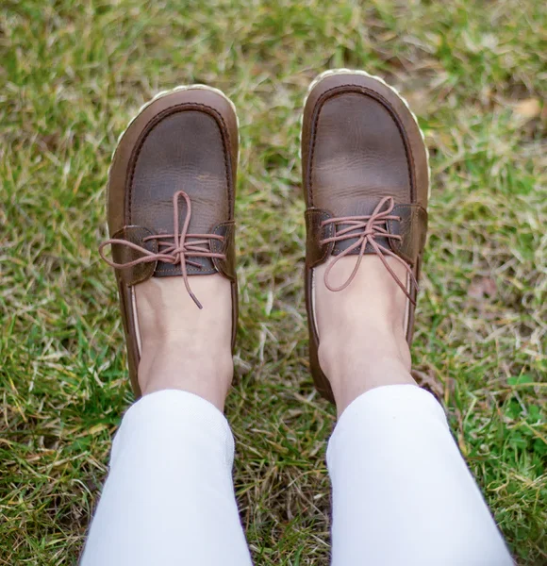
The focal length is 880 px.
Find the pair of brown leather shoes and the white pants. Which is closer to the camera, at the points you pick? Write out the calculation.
Pair of brown leather shoes: at (202, 191), depth ≈ 72.6 cm
White pants: at (364, 468), depth ≈ 57.2 cm
Comparison: 57.2 < 72.6
Closer: white pants
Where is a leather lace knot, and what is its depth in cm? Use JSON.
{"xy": [172, 245], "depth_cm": 70.9}
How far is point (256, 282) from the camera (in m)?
0.76
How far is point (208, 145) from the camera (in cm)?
72.6
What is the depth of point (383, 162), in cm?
73.9
